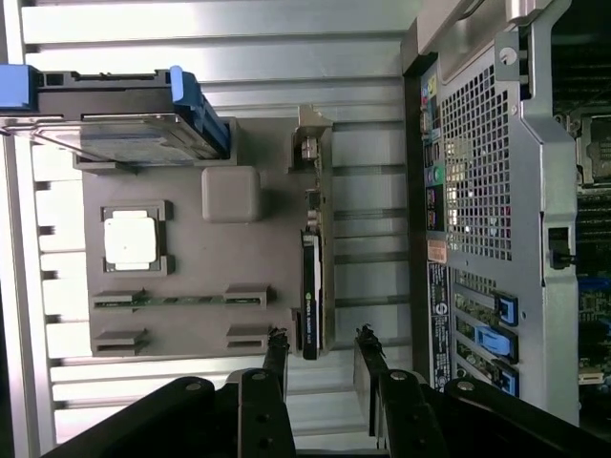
**Depth of the gpu near (312, 277) from the viewer, in centimetres?**
About 26.0 cm.

**Depth of the point at (174, 359) from the viewer, in centimetres?**
About 34.1 cm.

**Depth of the point at (296, 332) from the viewer, in centimetres?**
About 29.0 cm.

**Depth of the point at (171, 33) from the viewer, in centimetres?**
About 33.1 cm.

**Depth of the point at (264, 341) from the viewer, in centimetres?**
About 31.4 cm.

**Depth of the point at (470, 301) from the viewer, in centimetres?**
About 27.3 cm.

**In three-dimensional space, how far apart are the point at (296, 332) and the gpu near (312, 277), in centimetres?**
About 5.6 cm.

**The point at (192, 99) — depth, in centimetres?**
About 18.0 cm.

